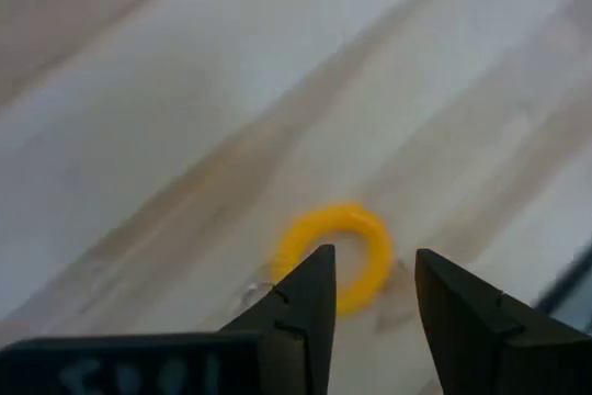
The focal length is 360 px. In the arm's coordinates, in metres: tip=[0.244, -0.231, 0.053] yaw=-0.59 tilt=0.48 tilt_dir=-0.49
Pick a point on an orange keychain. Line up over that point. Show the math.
Orange keychain: pixel (346, 217)
Spot straight below the gripper: (324, 219)
Gap right in the picture ≈ 0.010 m
Gap up in the picture ≈ -0.001 m
Picture right, in the arm's axes = (cos(yaw), sin(yaw)) = (cos(-0.59), sin(-0.59)) = (0.831, -0.556)
Picture up, in the arm's axes = (-sin(yaw), cos(yaw)) = (0.556, 0.831)
Move = gap right × picture right + gap up × picture up = 0.010 × (0.831, -0.556) + (-0.001) × (0.556, 0.831) = (0.008, -0.006) m
New position = tip + move = (0.244, -0.231) + (0.008, -0.006) = (0.252, -0.237) m
Length of the move = √(0.008² + (-0.006)²) = 0.010 m
Lined up already (within 0.02 m)? 0.010 < 0.02, so yes
